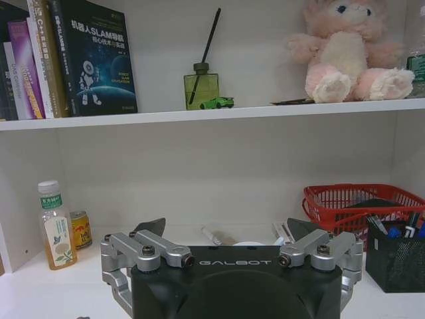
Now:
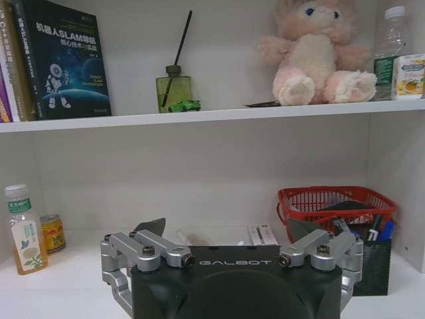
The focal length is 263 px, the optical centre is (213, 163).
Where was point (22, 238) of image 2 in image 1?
[55, 233]
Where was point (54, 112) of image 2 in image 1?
[86, 109]
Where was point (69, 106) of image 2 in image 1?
[100, 102]
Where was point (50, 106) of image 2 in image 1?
[83, 102]
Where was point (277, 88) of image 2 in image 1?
[310, 86]
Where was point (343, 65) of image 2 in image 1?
[375, 62]
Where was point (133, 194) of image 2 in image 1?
[157, 191]
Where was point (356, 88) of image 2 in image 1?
[393, 85]
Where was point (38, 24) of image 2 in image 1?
[72, 21]
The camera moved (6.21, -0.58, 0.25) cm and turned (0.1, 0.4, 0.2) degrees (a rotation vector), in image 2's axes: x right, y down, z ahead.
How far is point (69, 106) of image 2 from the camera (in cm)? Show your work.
Match in image 1: (100, 102)
Lens distortion: small
Without the rotation = (100, 102) rotated by (-0.1, -0.4, -0.2) degrees = (98, 103)
Shift in x = 98 - 69 = 29 px
Pixels from centre = 98 - 213 = -115 px
Depth = (focal length * move right - pixels from centre * move ahead) / shift = (263 * 6.21 - (-115) * 0.25) / 29 = (1633.23 - (-28.75)) / 29 = 1661.98 / 29 = 57.3 cm
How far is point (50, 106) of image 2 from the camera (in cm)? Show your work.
Match in image 1: (83, 102)
Lens distortion: small
Without the rotation = (83, 102) rotated by (-0.1, -0.4, -0.2) degrees = (81, 103)
Shift in x = 81 - 50 = 31 px
Pixels from centre = 81 - 213 = -132 px
Depth = (focal length * move right - pixels from centre * move ahead) / shift = (263 * 6.21 - (-132) * 0.25) / 31 = (1633.23 - (-33)) / 31 = 1666.23 / 31 = 53.7 cm
